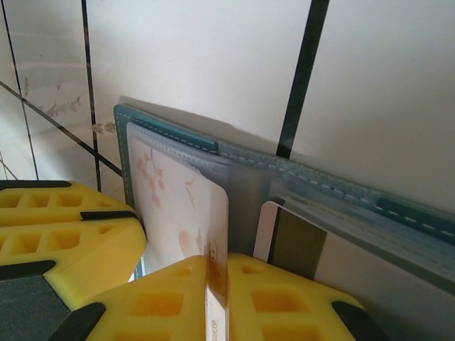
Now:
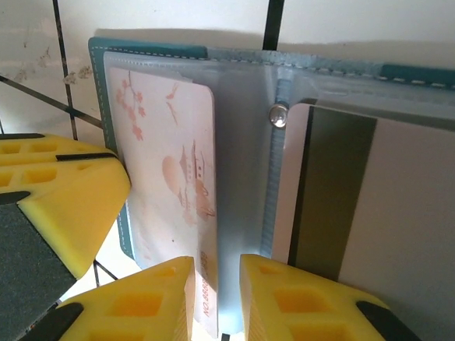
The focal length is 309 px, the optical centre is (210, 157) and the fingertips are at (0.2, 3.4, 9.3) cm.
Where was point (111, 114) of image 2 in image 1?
[131, 176]
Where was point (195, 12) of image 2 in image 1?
[214, 107]
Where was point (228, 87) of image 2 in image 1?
[239, 185]
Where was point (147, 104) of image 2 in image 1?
[167, 181]
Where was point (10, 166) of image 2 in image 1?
[39, 225]
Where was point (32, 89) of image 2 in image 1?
[62, 126]
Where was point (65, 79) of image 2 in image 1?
[92, 126]
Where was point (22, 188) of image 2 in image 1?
[49, 256]
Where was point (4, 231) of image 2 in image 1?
[30, 297]
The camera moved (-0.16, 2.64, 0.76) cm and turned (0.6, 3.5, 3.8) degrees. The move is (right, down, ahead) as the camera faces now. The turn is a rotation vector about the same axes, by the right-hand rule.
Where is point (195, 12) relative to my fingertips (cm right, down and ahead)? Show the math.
Same point in image 1: (214, 107)
Lens distortion: small
Corrected for the turn = (214, 107) rotated by (-0.6, -3.5, -3.8) degrees = (192, 111)
Shift in y = 111 - 12 = 99 px
Pixels from centre = 111 - 157 = -46 px
Depth = (focal length * move down - pixels from centre * move ahead) / shift = (309 * 2.64 - (-46) * 0.76) / 99 = (815.76 - (-34.96)) / 99 = 850.72 / 99 = 8.6 cm
Right of the camera = (x - centre x) * depth / focal length = (195 - 210) * 8.6 / 309 = -0.4 cm
Down from the camera = (y - centre y) * depth / focal length = (12 - 157) * 8.6 / 309 = -4.0 cm
Offset = (right, down, depth) - fingertips = (-0.4, -4.0, 8.6) - (0.2, 3.4, 9.3) = (-0.6, -7.4, -0.7) cm
Would the fingertips close on that exact spot? no
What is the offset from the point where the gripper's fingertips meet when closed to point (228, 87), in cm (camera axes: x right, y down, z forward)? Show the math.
Same point in image 1: (239, 185)
Lens distortion: small
Corrected for the turn = (239, 185) rotated by (-0.6, -3.5, -3.8) degrees = (222, 187)
Shift in y = 187 - 87 = 100 px
Pixels from centre = 187 - 157 = 30 px
Depth = (focal length * move down - pixels from centre * move ahead) / shift = (309 * 2.64 - 30 * 0.76) / 100 = (815.76 - 22.8) / 100 = 792.96 / 100 = 7.9 cm
Right of the camera = (x - centre x) * depth / focal length = (228 - 210) * 7.9 / 309 = 0.5 cm
Down from the camera = (y - centre y) * depth / focal length = (87 - 157) * 7.9 / 309 = -1.8 cm
Offset = (right, down, depth) - fingertips = (0.5, -1.8, 7.9) - (0.2, 3.4, 9.3) = (0.3, -5.2, -1.4) cm
Would the fingertips close on that exact spot? no
